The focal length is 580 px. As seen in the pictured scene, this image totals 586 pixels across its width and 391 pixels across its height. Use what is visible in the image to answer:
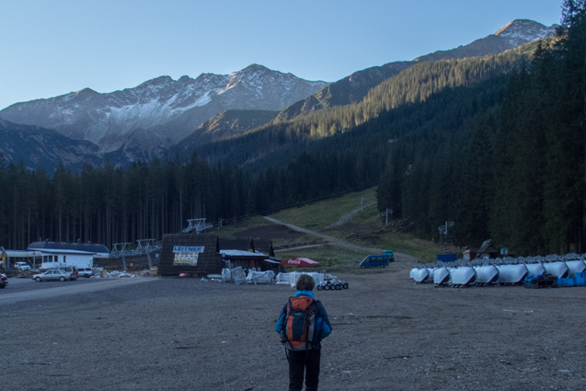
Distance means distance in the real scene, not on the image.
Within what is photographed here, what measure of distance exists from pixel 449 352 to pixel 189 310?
44.5 ft

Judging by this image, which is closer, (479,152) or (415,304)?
(415,304)

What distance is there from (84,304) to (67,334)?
1131 centimetres

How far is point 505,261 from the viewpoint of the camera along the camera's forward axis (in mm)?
35562

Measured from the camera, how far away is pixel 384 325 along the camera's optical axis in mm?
16909

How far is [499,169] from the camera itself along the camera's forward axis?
57.1m

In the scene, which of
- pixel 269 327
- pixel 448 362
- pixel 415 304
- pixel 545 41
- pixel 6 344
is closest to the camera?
pixel 448 362

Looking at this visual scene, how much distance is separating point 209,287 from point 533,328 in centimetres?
2965

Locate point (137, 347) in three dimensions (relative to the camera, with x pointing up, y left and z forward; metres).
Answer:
(-3.65, 3.73, 13.41)

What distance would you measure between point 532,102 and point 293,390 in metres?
46.3

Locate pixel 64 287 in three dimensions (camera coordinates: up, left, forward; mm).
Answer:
(-7060, 17442, 42705)

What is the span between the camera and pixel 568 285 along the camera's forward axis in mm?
30950

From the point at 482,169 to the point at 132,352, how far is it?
6026 cm

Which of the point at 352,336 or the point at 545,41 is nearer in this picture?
the point at 352,336

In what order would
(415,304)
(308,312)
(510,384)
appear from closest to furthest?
(308,312), (510,384), (415,304)

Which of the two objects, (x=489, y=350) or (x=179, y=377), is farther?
(x=489, y=350)

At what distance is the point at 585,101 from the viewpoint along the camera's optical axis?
4174cm

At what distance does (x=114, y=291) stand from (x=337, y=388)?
3054 cm

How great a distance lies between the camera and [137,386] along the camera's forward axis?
30.0 feet

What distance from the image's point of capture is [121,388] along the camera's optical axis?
9.00 meters

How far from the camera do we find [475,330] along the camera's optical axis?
49.3ft

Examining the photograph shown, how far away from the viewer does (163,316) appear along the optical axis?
20497 mm

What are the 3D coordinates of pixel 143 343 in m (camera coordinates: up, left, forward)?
(-3.71, 3.76, 14.00)
